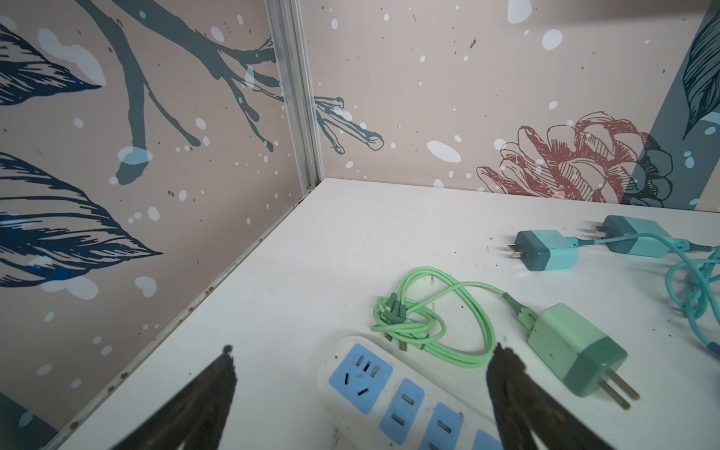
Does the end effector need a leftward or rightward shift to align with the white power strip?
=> right
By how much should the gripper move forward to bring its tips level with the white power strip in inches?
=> 1.2 inches
